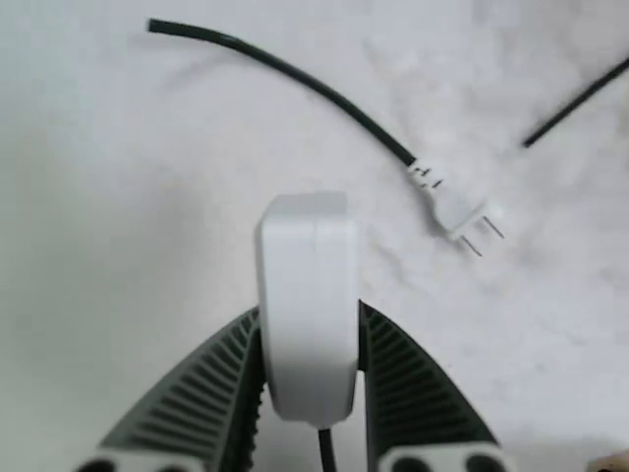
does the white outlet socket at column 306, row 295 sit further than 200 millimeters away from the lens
no
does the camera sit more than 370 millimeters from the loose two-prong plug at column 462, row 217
no
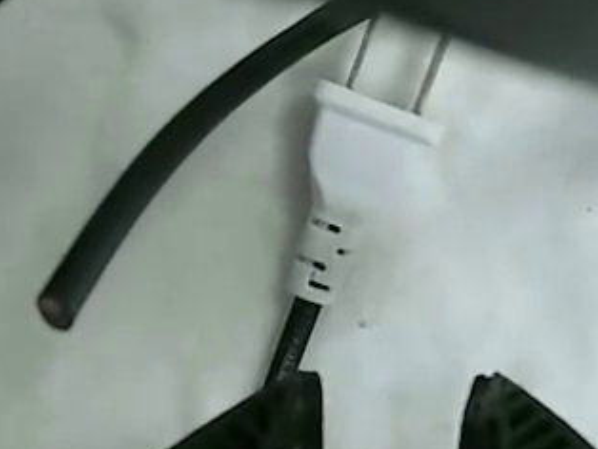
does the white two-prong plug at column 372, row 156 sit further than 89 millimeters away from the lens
yes
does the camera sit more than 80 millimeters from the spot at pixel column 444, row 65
yes
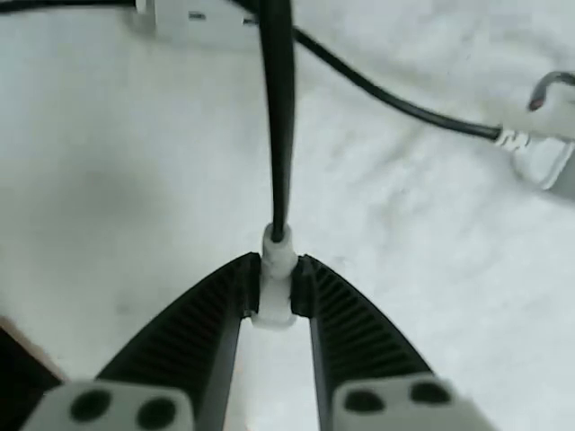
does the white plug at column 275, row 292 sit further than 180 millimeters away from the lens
no
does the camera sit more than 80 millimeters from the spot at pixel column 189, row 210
yes
